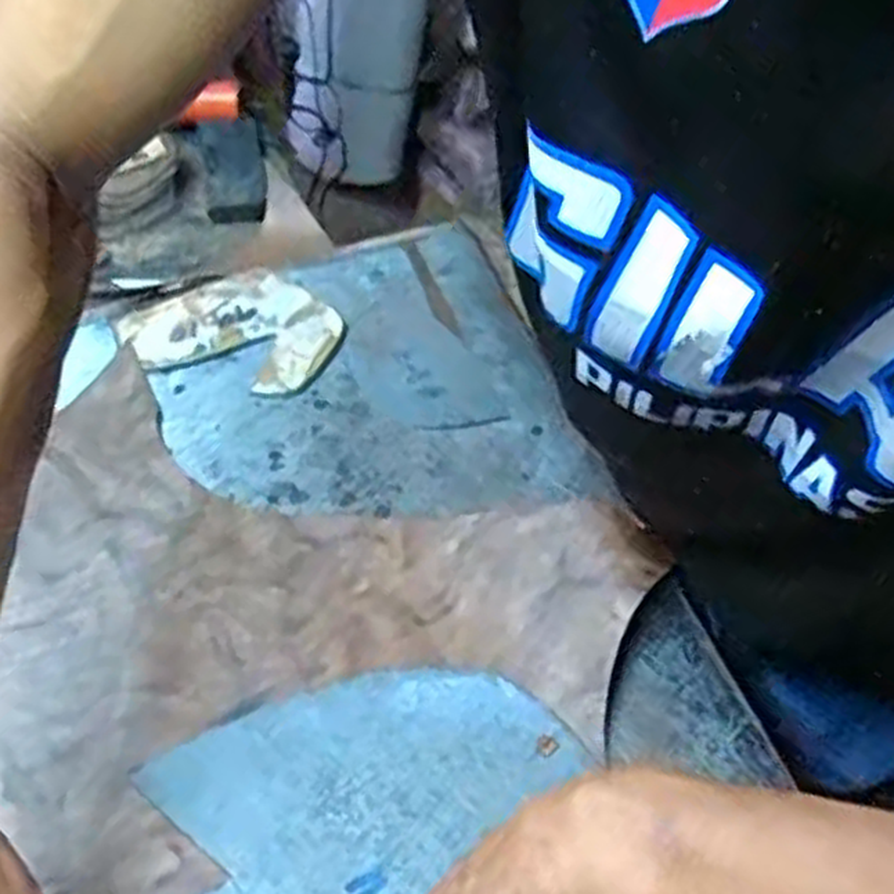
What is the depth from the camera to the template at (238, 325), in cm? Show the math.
Opposite edges: (125, 314), (331, 358)
True size across the view ≈ 14.4 cm
Size in pixels = √((331 - 125)² + (358 - 314)²) = 211 px
Focal length ≈ 950 px
Distance from the camera = focal length × true size / size in pixels = 950 × 14.4 / 211 = 64.8 cm
